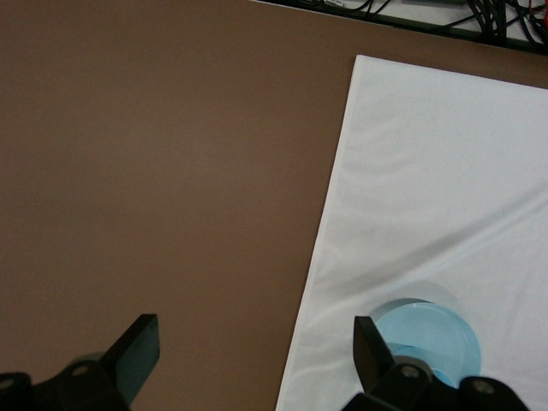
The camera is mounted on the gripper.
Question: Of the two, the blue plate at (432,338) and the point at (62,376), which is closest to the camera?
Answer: The point at (62,376)

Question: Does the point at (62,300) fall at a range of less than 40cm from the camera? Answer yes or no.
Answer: No

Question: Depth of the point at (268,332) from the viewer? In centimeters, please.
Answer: ~55.1cm

